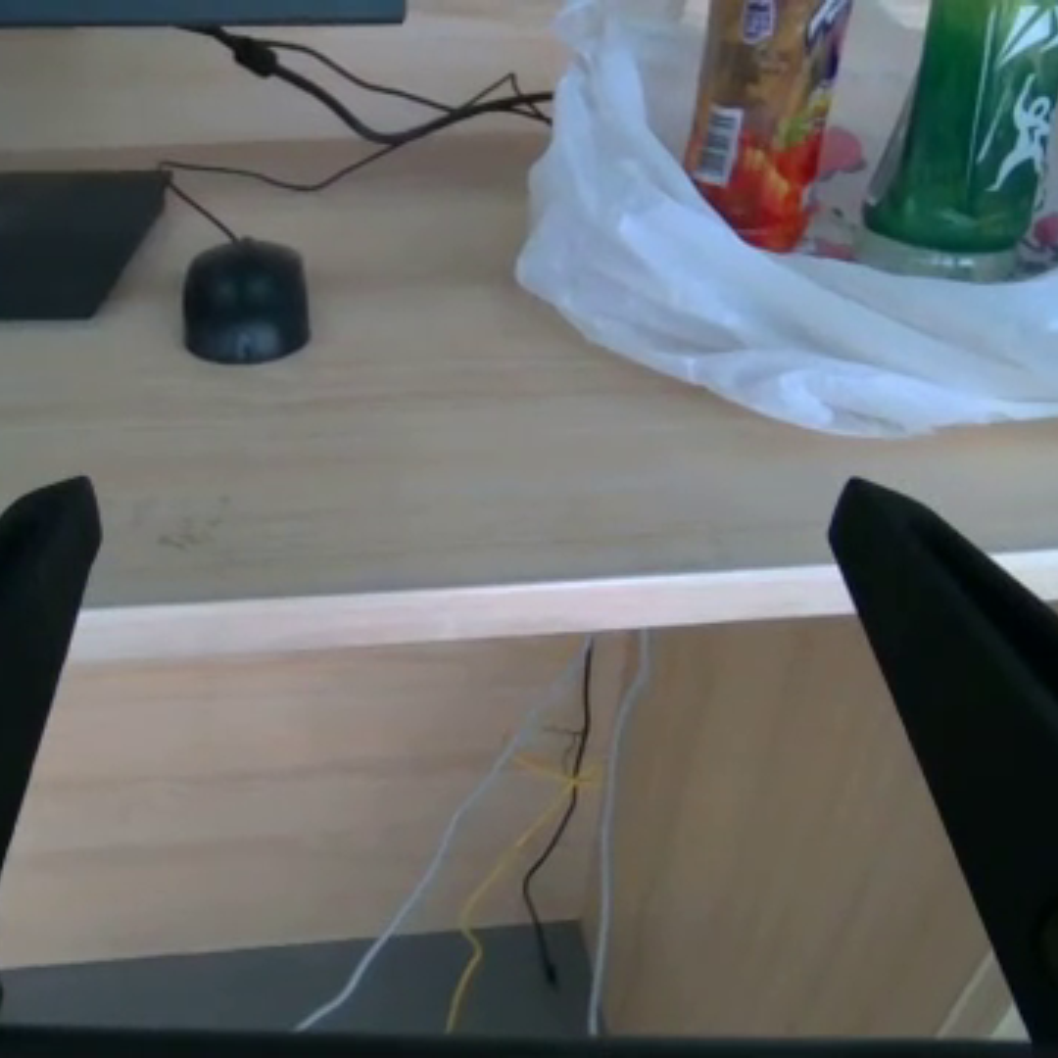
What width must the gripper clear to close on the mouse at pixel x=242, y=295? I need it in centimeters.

Approximately 4.8 cm.

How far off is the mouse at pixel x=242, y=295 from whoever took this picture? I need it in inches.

Approximately 14.5 in.

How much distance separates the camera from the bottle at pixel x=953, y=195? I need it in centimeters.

Approximately 40.6 cm.

